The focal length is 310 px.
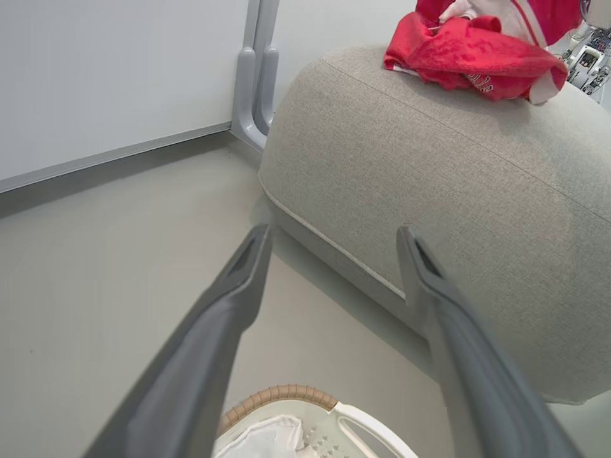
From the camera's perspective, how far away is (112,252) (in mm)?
482

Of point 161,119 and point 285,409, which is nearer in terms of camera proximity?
point 285,409

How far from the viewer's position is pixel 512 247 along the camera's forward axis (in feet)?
1.010

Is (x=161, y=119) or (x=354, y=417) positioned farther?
(x=161, y=119)

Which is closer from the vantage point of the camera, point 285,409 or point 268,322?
point 285,409

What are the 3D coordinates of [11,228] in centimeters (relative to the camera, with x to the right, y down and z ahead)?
(-43.1, 0.0, 46.2)

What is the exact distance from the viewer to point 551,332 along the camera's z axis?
0.316m

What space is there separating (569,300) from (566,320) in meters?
0.024

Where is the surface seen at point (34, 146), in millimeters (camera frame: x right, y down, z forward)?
(-370, -113, 427)

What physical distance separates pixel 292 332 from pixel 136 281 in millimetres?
237

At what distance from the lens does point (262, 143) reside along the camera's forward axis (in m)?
0.681

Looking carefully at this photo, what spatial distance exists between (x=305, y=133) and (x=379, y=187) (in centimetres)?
12.0

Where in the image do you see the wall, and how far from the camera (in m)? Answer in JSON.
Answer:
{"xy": [76, 76], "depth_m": 0.414}

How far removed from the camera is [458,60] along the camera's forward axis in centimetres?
30.4

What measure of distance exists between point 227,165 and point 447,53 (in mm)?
510

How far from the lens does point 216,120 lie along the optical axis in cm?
65.7

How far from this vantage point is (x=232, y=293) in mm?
77

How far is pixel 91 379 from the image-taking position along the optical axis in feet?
1.188

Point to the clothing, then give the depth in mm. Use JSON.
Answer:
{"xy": [470, 54], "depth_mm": 300}
